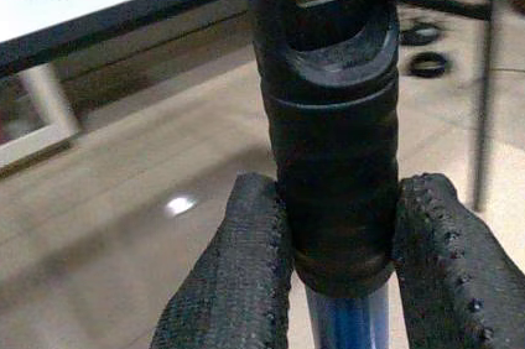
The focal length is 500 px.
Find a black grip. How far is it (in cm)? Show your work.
Location: (325, 99)
Opposite edges: (260, 80), (398, 79)
Size in pixels = √((398 − 260)² + (80 − 79)²) = 138 px
Actual size ≈ 2.2 cm
Depth = focal length × actual size ÷ size in pixels = 500 × 2.2 ÷ 138 = 8.0 cm
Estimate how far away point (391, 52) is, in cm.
8.0
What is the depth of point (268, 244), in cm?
7.6
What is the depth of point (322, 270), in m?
0.100
